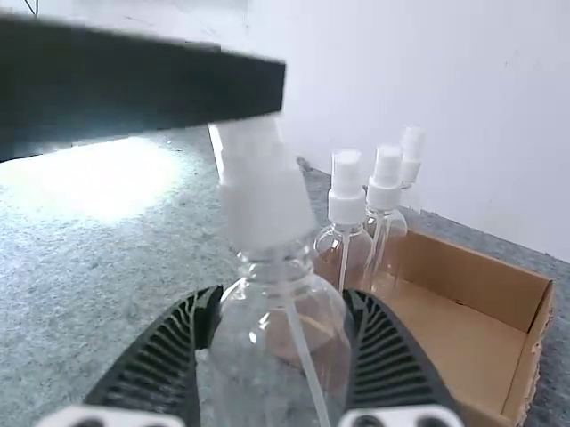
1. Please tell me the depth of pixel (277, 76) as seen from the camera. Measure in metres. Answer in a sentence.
The distance from the camera to pixel (277, 76) is 0.088 m.
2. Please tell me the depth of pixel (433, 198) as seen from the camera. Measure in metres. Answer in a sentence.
The distance from the camera to pixel (433, 198) is 0.490 m.
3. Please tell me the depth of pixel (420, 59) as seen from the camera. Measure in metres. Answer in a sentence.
The distance from the camera to pixel (420, 59) is 0.448 m.
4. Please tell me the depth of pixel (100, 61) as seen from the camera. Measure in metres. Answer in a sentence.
The distance from the camera to pixel (100, 61) is 0.067 m.
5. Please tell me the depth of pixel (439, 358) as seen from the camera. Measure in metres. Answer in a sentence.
The distance from the camera to pixel (439, 358) is 0.289 m.
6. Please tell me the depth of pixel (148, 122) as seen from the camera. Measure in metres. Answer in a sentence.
The distance from the camera to pixel (148, 122) is 0.076 m.
